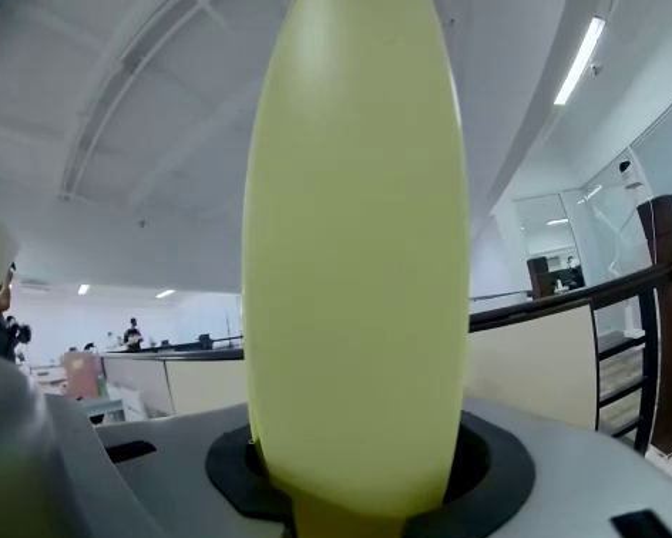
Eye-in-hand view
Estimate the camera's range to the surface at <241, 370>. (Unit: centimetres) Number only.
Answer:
73.6
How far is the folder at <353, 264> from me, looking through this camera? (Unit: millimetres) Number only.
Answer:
54
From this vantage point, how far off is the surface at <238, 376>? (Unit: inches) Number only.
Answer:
29.1
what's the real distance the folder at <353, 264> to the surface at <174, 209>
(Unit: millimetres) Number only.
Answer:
4569
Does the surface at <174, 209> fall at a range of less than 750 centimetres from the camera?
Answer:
Yes
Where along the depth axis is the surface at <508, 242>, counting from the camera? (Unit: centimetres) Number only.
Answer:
236.6
